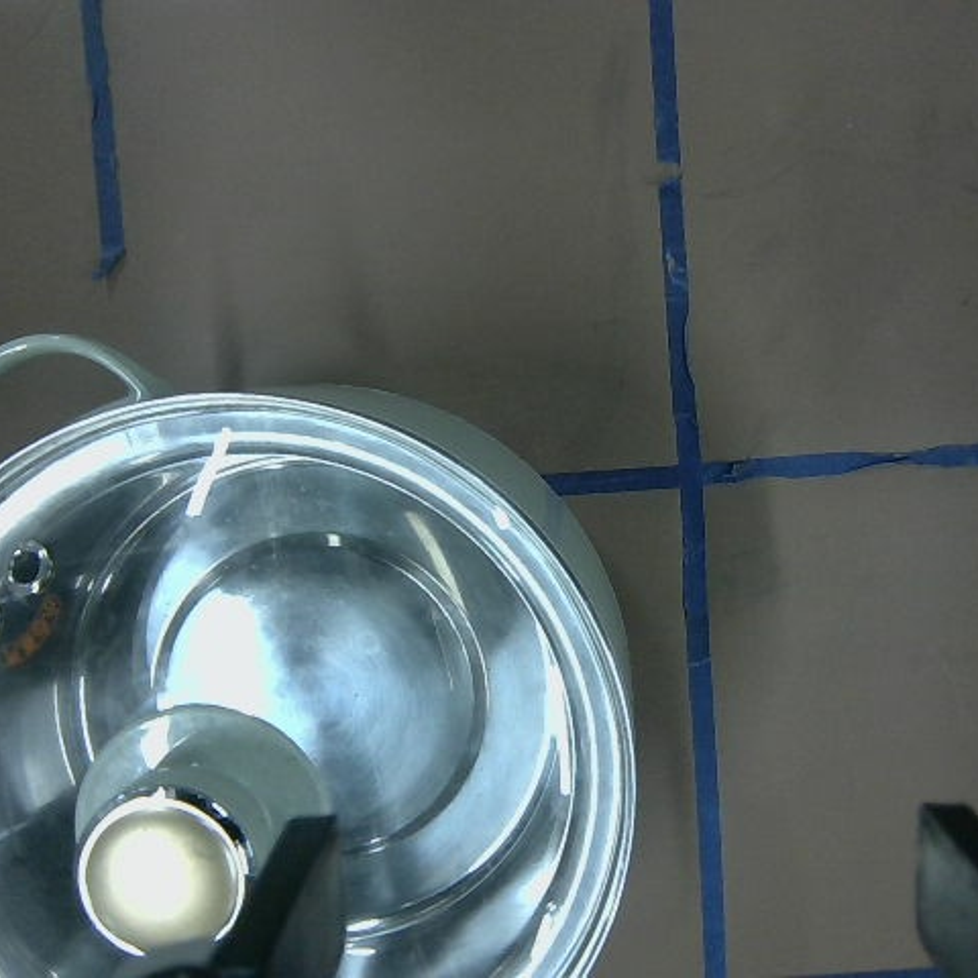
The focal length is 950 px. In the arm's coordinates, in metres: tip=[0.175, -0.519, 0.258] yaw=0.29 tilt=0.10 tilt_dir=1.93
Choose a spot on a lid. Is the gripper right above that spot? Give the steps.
Lid: pixel (284, 561)
Spot straight below the gripper: (596, 676)
Gap right in the picture ≈ -0.121 m
Gap up in the picture ≈ 0.030 m
Picture right, in the arm's axes = (cos(yaw), sin(yaw)) = (cos(0.29), sin(0.29)) = (0.958, 0.286)
Picture up, in the arm's axes = (-sin(yaw), cos(yaw)) = (-0.286, 0.958)
Move = gap right * picture right + gap up * picture up = -0.121 * (0.958, 0.286) + 0.030 * (-0.286, 0.958) = (-0.124, -0.006) m
New position = tip + move = (0.175, -0.519) + (-0.124, -0.006) = (0.051, -0.525) m
Distance to move = sqrt((-0.124)^2 + (-0.006)^2) = 0.124 m
Lined up (within 0.02 m)? 0.124 >= 0.02, so no
